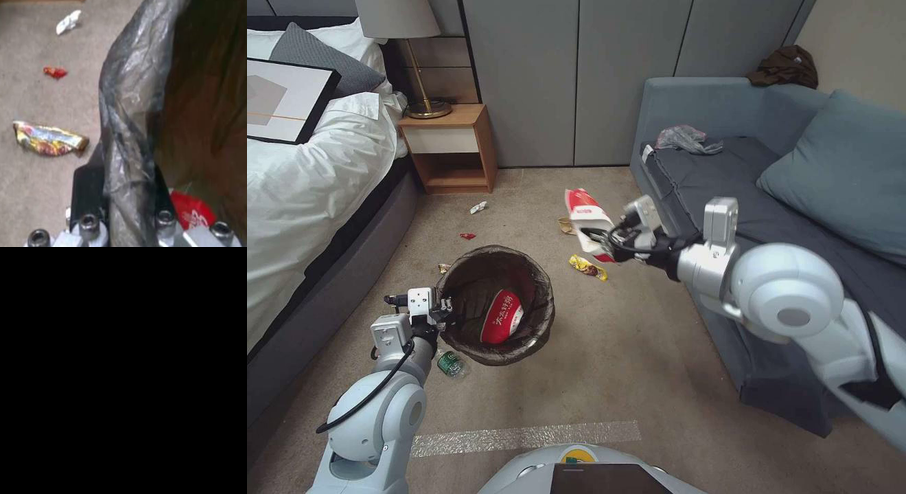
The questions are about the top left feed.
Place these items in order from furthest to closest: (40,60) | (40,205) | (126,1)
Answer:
(126,1)
(40,60)
(40,205)

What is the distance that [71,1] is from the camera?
116.4cm

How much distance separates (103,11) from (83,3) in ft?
0.342

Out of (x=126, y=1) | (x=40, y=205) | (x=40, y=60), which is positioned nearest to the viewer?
(x=40, y=205)

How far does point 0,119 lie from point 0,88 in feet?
0.380

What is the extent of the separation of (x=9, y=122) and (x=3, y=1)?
62.7 cm

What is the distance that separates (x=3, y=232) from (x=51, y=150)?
0.655 feet

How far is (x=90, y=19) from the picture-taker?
1.083m

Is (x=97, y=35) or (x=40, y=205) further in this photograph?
(x=97, y=35)

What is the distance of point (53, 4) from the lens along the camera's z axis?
45.07 inches

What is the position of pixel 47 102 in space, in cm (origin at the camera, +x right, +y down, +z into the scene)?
(-24.2, -5.0, 79.7)

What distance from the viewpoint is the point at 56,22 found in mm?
1066

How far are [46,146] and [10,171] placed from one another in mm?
105

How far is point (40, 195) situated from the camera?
0.607 meters

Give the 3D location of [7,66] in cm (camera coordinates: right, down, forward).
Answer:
(-41.6, -15.4, 89.0)

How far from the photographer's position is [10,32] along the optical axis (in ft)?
3.310

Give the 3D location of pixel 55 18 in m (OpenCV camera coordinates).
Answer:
(-0.288, -0.329, 1.082)

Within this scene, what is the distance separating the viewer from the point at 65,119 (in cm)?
75.6

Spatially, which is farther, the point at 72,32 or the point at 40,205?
the point at 72,32

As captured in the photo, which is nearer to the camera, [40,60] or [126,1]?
[40,60]

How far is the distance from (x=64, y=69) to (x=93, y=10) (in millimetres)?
334

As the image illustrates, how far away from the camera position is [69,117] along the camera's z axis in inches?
30.00

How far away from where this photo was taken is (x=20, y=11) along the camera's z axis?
1107 millimetres
